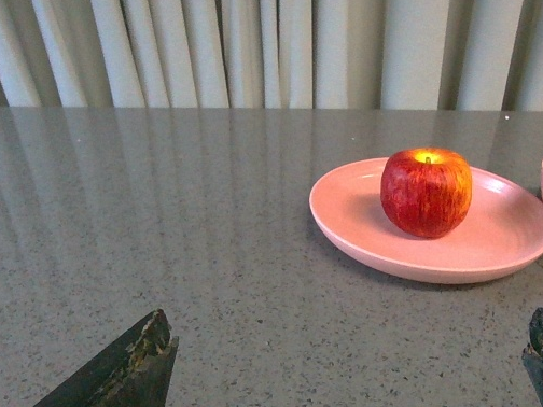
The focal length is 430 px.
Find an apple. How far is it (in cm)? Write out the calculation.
Location: (425, 181)
Endpoints: (380, 192), (471, 192)
Apparent size = 471 - 380 = 91 px
Physical size ~ 6.7 cm
Distance = focal length * physical size / apparent size = 430 * 6.7 / 91 = 31.7 cm
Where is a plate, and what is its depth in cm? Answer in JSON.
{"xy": [505, 232], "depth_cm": 35.8}
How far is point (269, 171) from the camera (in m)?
0.484
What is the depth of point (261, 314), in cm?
27.7
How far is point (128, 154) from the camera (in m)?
0.528
